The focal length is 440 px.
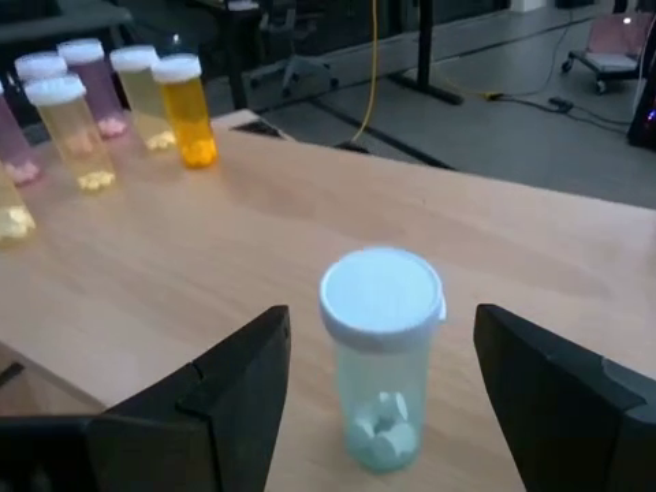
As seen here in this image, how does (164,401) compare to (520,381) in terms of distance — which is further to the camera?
(520,381)

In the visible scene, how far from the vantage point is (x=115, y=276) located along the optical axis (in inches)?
7.99

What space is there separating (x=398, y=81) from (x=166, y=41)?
1748 millimetres

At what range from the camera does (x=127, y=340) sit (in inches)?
6.75

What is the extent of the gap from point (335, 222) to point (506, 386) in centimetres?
14.3

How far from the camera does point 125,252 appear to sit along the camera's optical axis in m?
0.216

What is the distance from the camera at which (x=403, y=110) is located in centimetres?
286.1

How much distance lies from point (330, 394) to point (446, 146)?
2.445 metres

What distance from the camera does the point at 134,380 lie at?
6.15 inches

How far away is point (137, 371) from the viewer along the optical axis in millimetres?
159

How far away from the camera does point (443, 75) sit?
10.725 feet

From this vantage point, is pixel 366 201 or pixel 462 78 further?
pixel 462 78

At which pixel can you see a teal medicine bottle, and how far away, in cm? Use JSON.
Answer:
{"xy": [379, 369], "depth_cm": 9.6}

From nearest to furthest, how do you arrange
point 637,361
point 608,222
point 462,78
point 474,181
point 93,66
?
point 637,361 → point 608,222 → point 474,181 → point 93,66 → point 462,78

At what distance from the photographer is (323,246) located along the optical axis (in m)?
0.207

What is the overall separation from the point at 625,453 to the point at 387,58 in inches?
158.05

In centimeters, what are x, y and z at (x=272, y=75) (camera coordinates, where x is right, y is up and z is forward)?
(-42.7, 132.9, 347.1)

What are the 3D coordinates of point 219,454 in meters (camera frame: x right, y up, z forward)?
(-0.015, -0.029, 0.062)
